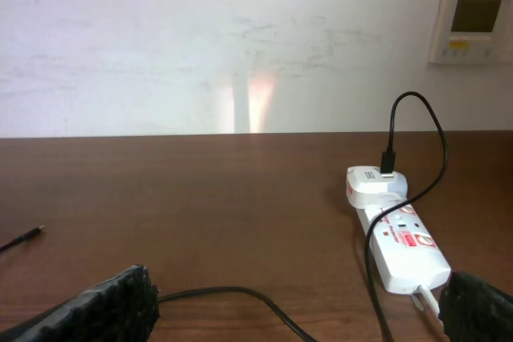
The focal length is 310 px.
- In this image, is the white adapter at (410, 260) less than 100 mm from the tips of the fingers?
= No
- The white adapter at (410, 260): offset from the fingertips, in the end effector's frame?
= 105 mm to the right, then 132 mm down, then 163 mm forward
